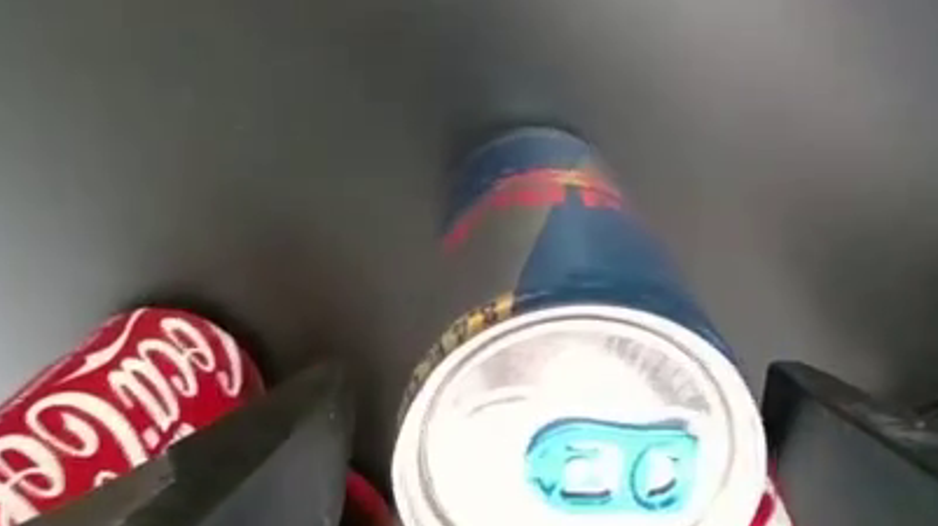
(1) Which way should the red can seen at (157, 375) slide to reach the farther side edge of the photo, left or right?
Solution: right
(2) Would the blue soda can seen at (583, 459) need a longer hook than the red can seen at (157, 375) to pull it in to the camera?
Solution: no
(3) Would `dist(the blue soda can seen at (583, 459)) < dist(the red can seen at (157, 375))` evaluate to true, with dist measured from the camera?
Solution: yes
